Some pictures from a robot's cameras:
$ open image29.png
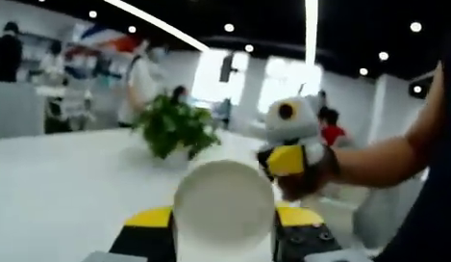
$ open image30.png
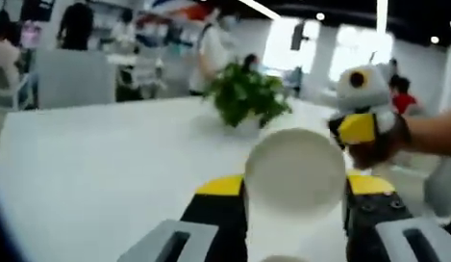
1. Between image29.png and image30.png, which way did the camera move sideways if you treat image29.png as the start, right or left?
left
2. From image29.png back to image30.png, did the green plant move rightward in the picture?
yes
